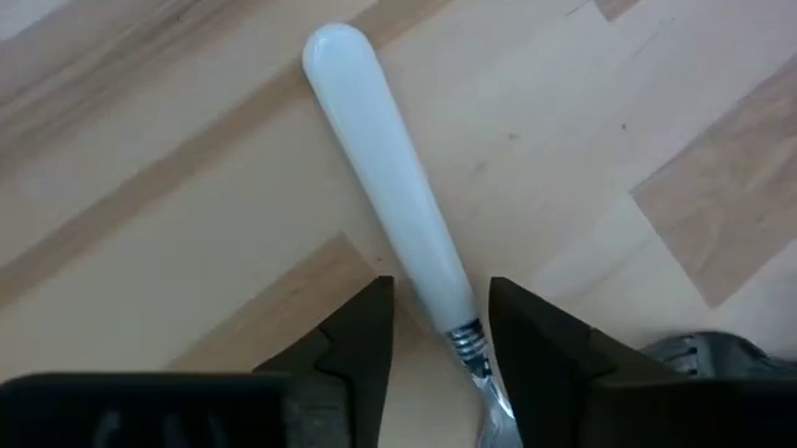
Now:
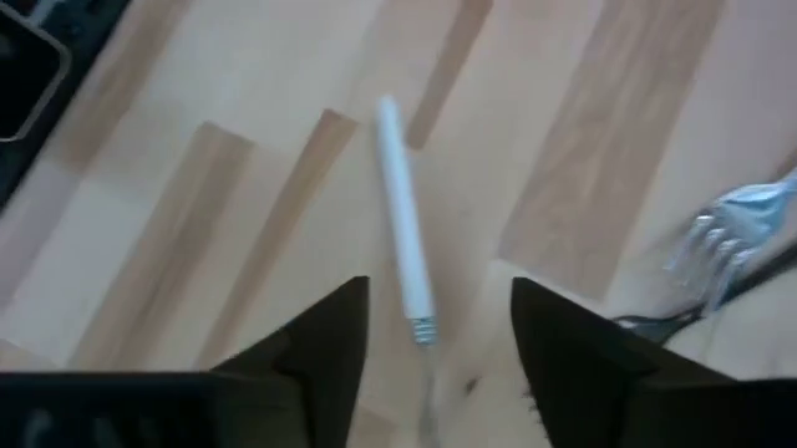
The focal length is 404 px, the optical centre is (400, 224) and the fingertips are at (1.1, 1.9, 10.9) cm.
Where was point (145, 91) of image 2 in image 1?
out of view
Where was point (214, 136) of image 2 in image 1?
out of view
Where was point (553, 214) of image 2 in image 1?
[717, 181]
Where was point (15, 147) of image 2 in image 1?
out of view
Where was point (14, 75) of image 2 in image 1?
out of view
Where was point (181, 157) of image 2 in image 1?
out of view
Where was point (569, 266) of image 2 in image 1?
[703, 251]
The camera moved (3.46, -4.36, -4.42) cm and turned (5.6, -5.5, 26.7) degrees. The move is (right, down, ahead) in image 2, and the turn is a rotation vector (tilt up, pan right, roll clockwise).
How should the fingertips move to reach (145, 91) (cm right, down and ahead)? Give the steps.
Match in image 1: out of view, so can't triangulate
Estimated depth ≈ 17.0 cm
Right of the camera ≈ -10.9 cm
Down from the camera ≈ -5.7 cm
Offset = (right, down, depth) - fingertips = (-10.9, -5.7, 17.0) - (1.1, 1.9, 10.9) = (-12.0, -7.6, 6.1) cm
If I closed now, would that point be between the fingertips? no
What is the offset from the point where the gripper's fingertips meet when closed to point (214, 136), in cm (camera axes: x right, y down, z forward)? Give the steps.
Match in image 1: out of view, so can't triangulate
Estimated depth ≈ 16.7 cm
Right of the camera = (x - centre x) * depth / focal length = (214 - 400) * 16.7 / 404 = -7.7 cm
Down from the camera = (y - centre y) * depth / focal length = (136 - 224) * 16.7 / 404 = -3.6 cm
Offset = (right, down, depth) - fingertips = (-7.7, -3.6, 16.7) - (1.1, 1.9, 10.9) = (-8.8, -5.5, 5.8) cm
If I closed now, would that point be between the fingertips? no
